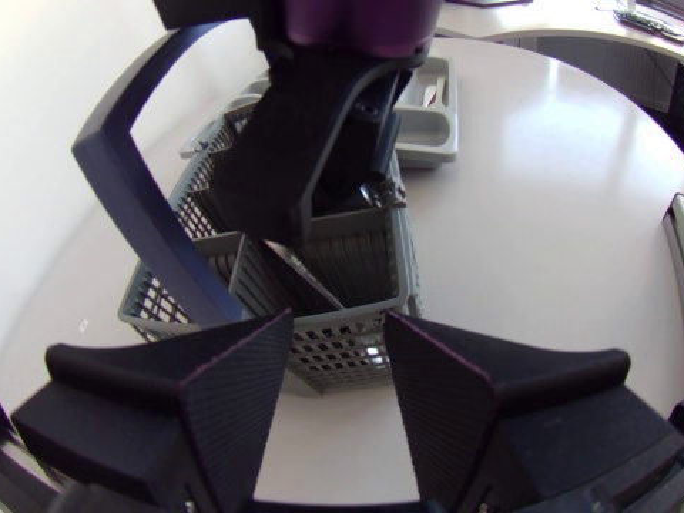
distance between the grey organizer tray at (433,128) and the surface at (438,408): 33.6 centimetres
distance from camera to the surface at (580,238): 22.9 centimetres
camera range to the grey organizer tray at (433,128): 33.8 centimetres
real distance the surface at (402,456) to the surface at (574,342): 14.4 centimetres
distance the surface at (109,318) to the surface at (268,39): 37.5 centimetres
